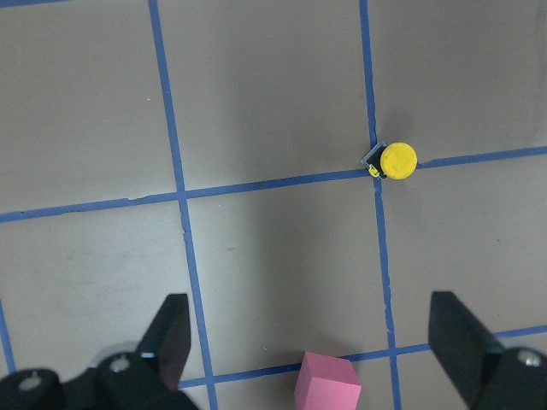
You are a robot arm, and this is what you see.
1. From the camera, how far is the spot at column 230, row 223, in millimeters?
483mm
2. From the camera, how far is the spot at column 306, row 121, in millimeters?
475mm
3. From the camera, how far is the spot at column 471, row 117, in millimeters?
487mm
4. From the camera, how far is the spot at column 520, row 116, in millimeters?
492mm
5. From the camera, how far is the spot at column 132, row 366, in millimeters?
98mm
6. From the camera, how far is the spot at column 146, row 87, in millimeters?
457mm
